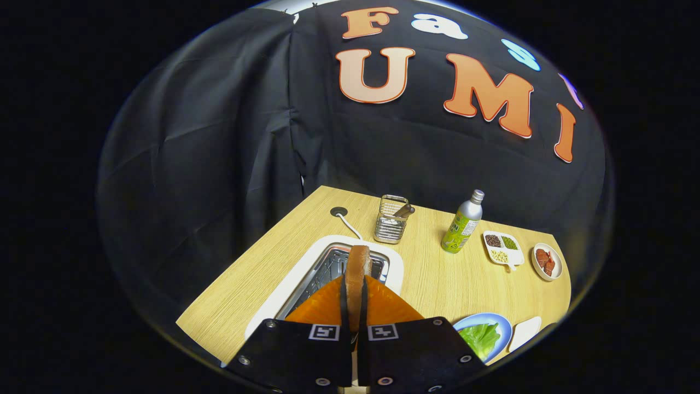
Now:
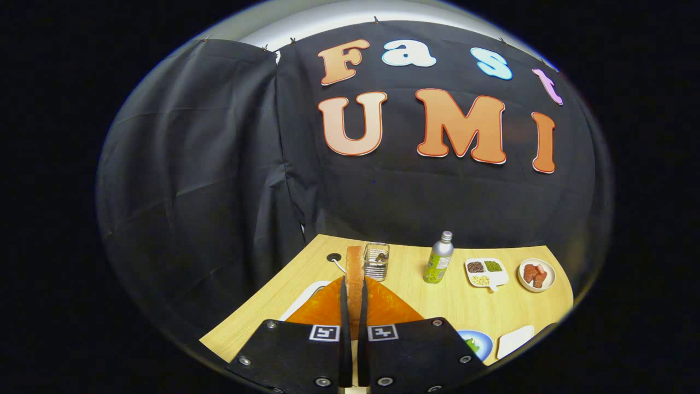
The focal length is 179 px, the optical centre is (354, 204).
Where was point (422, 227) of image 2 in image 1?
[439, 191]
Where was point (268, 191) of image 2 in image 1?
[269, 137]
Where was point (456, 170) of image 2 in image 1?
[482, 134]
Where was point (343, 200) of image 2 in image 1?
[352, 152]
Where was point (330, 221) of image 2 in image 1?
[333, 174]
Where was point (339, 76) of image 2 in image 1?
[363, 32]
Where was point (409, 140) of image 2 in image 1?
[435, 95]
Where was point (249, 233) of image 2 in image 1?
[243, 185]
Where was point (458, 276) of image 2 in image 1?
[477, 248]
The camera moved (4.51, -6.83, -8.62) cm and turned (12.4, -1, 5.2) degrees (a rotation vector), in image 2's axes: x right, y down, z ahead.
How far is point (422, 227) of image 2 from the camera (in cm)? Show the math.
In image 1: (439, 191)
Lens distortion: too large to triangulate
Estimated depth ≈ 74.2 cm
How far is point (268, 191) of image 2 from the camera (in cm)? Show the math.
In image 1: (269, 137)
Lens distortion: too large to triangulate
Estimated depth ≈ 80.8 cm
